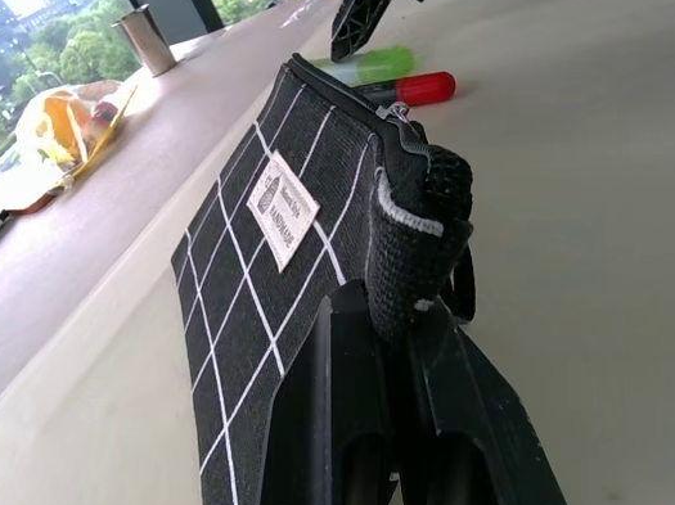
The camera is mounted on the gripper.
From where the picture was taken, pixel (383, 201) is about 6.9cm away.
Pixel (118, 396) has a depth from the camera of 21.9cm.
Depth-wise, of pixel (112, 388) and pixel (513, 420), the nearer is pixel (513, 420).
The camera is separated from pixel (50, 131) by 52.1cm.
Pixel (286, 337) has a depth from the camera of 14.9cm.
